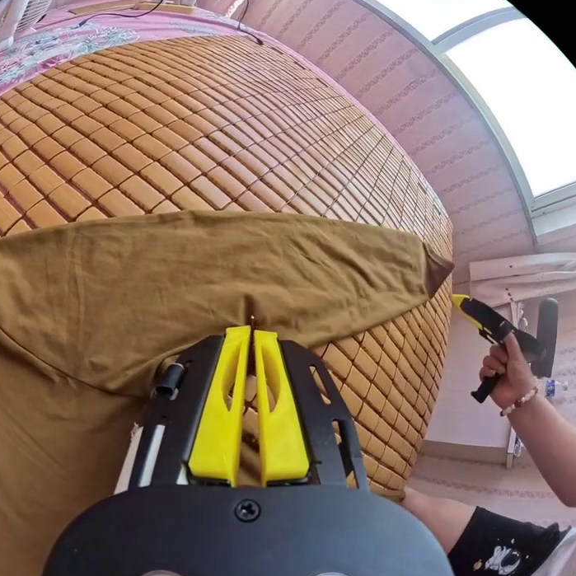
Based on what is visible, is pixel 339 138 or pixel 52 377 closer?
pixel 52 377

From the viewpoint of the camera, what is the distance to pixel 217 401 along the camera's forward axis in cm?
7.2

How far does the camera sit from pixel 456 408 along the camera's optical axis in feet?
2.845

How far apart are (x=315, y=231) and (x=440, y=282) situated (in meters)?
0.312

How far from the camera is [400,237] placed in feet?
1.203

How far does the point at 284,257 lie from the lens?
22.4 cm

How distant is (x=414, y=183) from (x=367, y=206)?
0.345 m

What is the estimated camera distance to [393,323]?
31.1 cm

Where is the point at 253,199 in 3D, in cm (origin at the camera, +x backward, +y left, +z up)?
(-23.2, 3.3, 9.2)

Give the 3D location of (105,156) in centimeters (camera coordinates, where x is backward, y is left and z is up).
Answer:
(-15.8, 16.2, 13.4)

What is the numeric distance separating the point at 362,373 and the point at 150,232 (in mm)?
258

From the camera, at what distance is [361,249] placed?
297 millimetres

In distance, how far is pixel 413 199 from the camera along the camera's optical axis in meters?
0.512

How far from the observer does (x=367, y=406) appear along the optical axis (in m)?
0.242

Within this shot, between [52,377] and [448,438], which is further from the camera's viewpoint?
[448,438]

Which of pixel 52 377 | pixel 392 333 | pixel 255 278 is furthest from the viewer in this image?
pixel 392 333

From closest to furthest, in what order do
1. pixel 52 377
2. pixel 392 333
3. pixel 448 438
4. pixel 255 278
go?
pixel 52 377 < pixel 255 278 < pixel 392 333 < pixel 448 438

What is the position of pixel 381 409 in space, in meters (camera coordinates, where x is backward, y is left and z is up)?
(-0.256, -0.124, -0.147)

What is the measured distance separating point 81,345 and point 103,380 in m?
0.028

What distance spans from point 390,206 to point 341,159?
124 mm

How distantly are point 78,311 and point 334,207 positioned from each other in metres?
0.302

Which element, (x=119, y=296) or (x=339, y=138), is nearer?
(x=119, y=296)

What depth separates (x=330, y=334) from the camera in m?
0.232
